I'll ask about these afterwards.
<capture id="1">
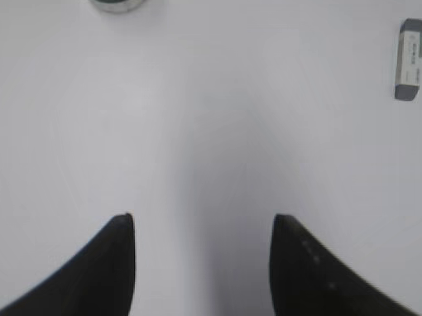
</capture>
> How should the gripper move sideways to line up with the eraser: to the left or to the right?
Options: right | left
right
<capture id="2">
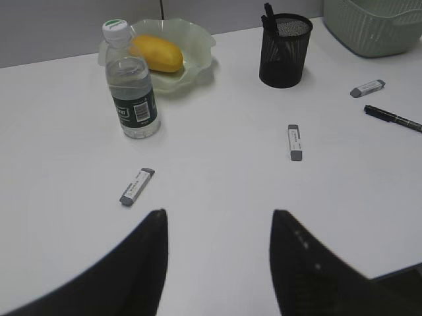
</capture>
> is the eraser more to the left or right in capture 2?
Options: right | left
right
